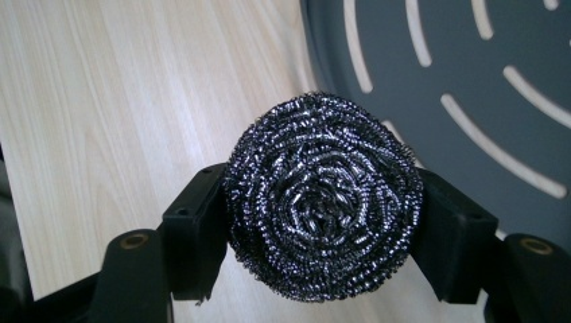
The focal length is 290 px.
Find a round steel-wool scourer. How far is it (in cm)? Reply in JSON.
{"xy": [322, 185], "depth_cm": 6.4}
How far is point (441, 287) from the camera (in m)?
0.070
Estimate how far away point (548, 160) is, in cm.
16.9
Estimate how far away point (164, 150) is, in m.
0.203
